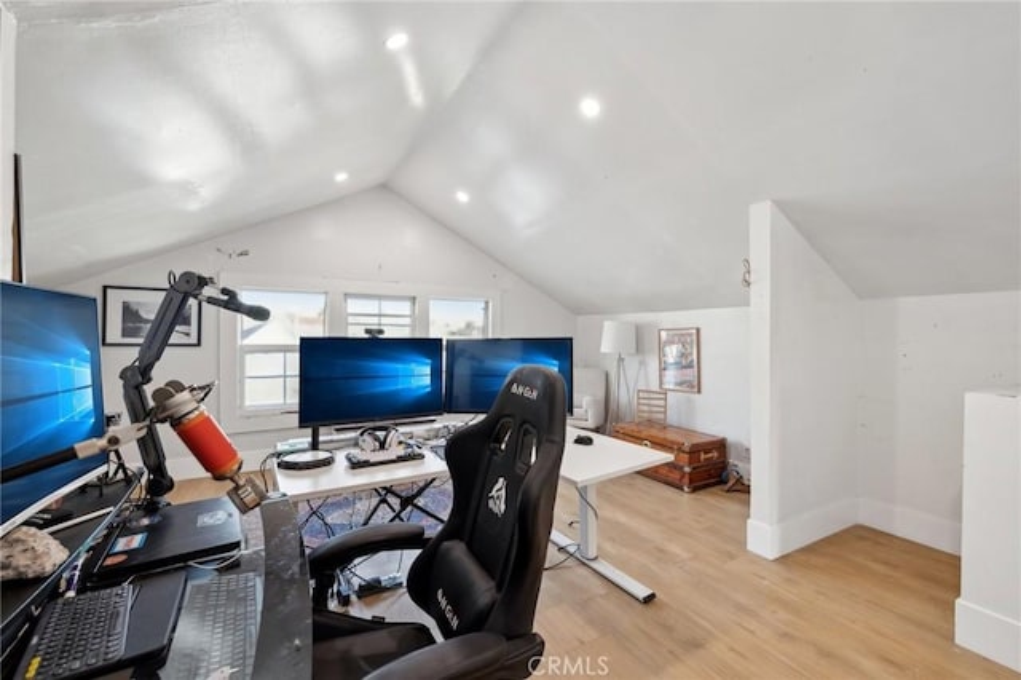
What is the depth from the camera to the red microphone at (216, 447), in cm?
98.7
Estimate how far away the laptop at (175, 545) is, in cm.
110.8
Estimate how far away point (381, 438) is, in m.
2.107
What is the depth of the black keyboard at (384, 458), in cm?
196.5
